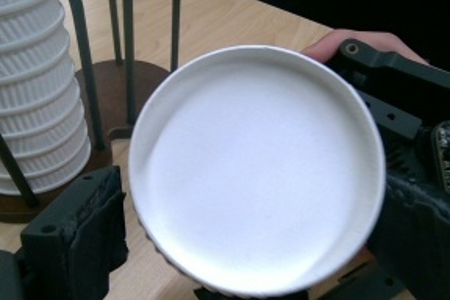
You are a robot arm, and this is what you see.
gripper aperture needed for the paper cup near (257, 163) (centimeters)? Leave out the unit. 5.9
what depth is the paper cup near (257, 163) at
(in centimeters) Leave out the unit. 8.3
